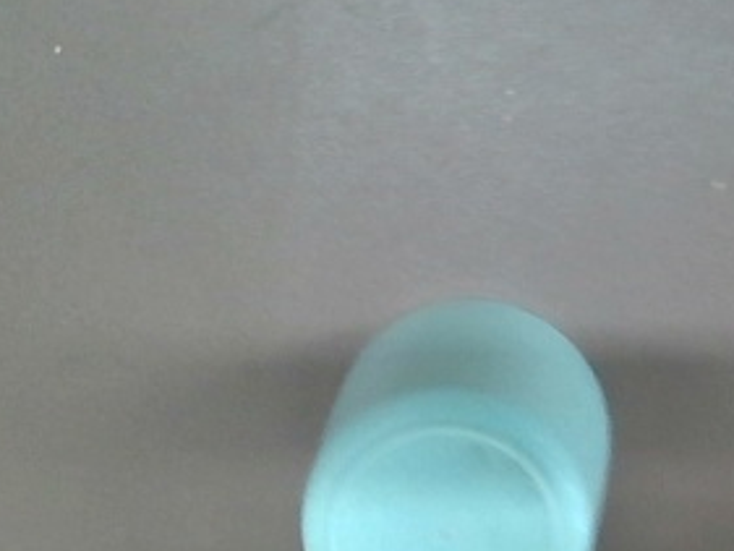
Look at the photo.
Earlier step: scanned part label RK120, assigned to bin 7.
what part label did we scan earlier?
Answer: The scanned part label was RK120.
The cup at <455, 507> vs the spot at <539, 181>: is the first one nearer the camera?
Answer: yes
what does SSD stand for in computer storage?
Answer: Solid-state drive
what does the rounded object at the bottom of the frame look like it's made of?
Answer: It looks like smooth plastic.
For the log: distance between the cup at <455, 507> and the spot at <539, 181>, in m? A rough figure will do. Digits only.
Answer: 0.10
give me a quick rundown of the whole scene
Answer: A single rounded, cup-like object sits near the bottom of the frame, partly cut off by the lower edge. The rest of the view is a mostly bare surface with a few tiny light specks and soft shadows on either side of the object.
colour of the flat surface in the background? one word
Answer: Grey
